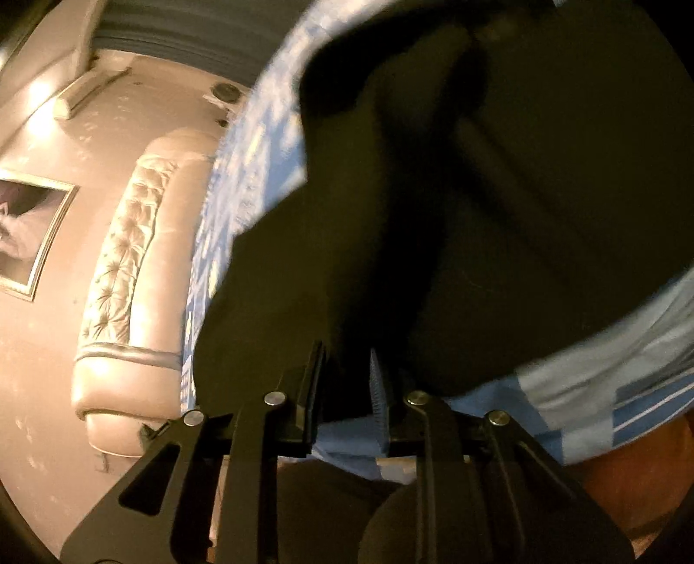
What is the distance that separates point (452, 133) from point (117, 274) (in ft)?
4.688

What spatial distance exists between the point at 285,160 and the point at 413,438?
1.157 feet

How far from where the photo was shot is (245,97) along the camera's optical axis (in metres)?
2.135

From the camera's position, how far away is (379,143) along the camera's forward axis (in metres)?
0.114

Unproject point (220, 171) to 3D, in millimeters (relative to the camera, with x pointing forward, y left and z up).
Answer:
(1159, 640, 548)

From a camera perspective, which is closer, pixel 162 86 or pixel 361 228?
pixel 361 228

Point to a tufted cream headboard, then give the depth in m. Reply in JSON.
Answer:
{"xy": [117, 269], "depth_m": 0.950}

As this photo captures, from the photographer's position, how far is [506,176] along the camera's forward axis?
0.092 metres

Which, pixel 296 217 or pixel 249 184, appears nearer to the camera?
pixel 296 217

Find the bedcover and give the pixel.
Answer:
(607, 391)

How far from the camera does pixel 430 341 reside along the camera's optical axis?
0.372ft

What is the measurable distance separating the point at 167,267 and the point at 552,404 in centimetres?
135.5

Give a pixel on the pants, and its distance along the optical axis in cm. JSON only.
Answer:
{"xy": [477, 217], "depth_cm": 10.5}

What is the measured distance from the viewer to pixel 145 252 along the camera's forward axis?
1.047m

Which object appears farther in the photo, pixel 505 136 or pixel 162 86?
pixel 162 86

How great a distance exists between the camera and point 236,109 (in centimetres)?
204.0

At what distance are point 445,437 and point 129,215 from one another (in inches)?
65.66

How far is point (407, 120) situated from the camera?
0.114 metres

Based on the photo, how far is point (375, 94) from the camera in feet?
0.398

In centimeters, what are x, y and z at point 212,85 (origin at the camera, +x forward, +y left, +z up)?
(197.2, 140.8, 202.5)
